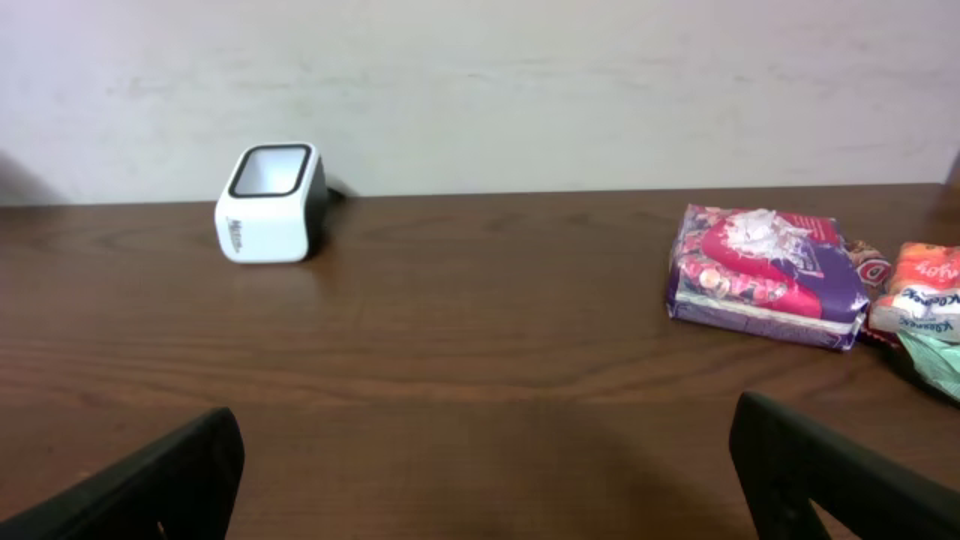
Question: The white barcode scanner, left of the hand or right of it?
Answer: Left.

Question: how far in front of the tool tip is the white barcode scanner, along the approach
No need to be exact.
Answer: Around 14 inches.

